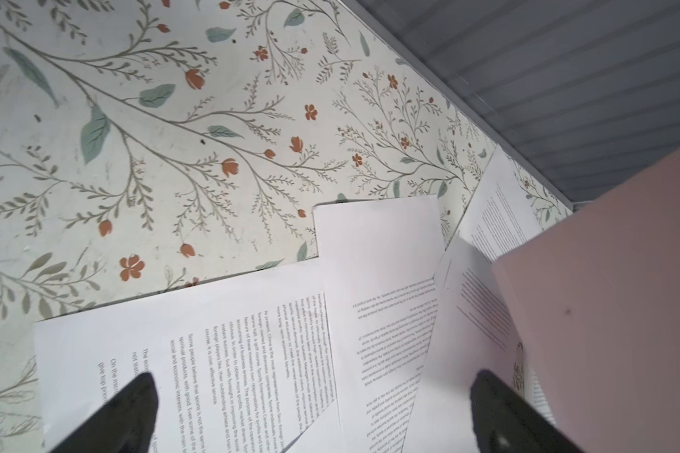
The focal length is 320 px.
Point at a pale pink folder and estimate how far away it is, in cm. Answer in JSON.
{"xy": [635, 291], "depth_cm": 23.3}
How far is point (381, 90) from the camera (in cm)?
40.1
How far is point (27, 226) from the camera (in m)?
0.198
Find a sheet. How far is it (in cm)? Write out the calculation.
Pixel: (229, 342)
Opposite edges: (41, 404), (332, 370)
Size in pixels = √((332 - 41)² + (404 - 370)²) = 293 px
True size ≈ 21.9 cm
Distance from the camera = focal length · true size / size in pixels = 320 · 21.9 / 293 = 23.9 cm
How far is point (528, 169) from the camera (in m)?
0.614
